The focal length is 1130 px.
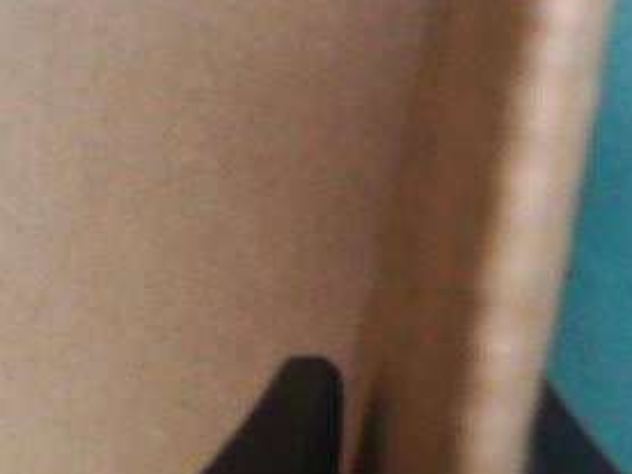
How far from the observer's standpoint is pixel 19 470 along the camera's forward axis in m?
0.185

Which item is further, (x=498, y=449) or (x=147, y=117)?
(x=147, y=117)

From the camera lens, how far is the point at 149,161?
6.39 inches

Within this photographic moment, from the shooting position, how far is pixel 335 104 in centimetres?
15.5

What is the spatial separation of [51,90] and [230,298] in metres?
0.039

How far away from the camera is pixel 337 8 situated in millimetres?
150

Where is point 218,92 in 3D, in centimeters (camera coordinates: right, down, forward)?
(-1.4, -2.0, 15.7)

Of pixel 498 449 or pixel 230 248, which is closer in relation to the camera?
pixel 498 449

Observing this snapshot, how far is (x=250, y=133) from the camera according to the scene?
0.519ft

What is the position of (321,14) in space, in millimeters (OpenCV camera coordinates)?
(1, -30, 151)

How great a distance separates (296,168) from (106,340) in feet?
0.130

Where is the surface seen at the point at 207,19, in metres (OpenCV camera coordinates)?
(-0.015, -0.030, 0.154)

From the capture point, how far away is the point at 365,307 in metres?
0.161

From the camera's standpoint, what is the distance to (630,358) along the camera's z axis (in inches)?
6.29

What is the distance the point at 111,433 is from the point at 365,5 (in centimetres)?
7.6

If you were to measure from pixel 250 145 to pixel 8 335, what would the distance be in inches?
1.91

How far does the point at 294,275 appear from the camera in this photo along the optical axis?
0.536 ft

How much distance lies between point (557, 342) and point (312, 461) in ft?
0.234

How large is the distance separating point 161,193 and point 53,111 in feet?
0.062

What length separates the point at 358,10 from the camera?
5.90 inches
